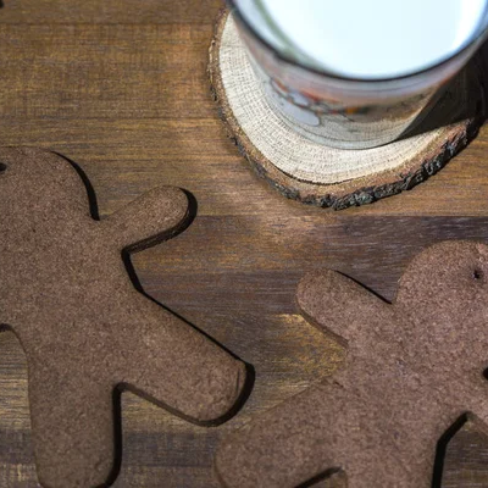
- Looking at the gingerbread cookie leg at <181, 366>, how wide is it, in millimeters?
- 28 millimeters
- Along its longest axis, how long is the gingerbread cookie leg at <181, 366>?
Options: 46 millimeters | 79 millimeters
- 46 millimeters
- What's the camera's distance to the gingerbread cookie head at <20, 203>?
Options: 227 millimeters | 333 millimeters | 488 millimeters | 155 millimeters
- 488 millimeters
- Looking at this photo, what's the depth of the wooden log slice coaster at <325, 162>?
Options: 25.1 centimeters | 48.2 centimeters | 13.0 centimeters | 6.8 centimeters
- 48.2 centimeters
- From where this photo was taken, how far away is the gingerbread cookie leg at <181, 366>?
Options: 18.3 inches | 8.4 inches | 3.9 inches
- 18.3 inches
